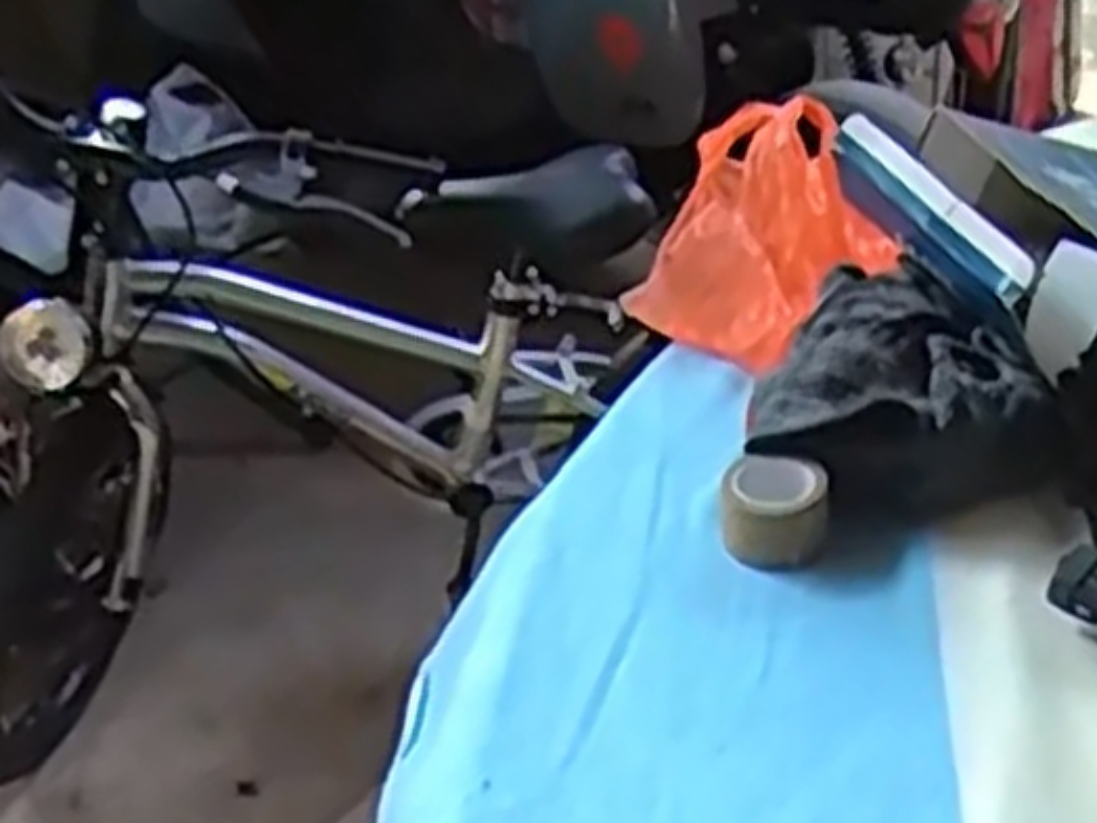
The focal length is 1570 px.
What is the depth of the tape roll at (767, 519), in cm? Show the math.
Endpoints: (766, 455), (766, 570)
Physical span ≈ 4.0 cm
Apparent span = 570 − 455 = 115 px
Depth = focal length × physical span / apparent span = 1570 × 4.0 / 115 = 54.6 cm
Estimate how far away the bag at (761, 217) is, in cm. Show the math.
Endpoints: (620, 304), (837, 126)
Physical span ≈ 12.4 cm
Apparent span = √((837 − 620)² + (304 − 126)²) = 281 px
Depth = focal length × physical span / apparent span = 1570 × 12.4 / 281 = 69.3 cm
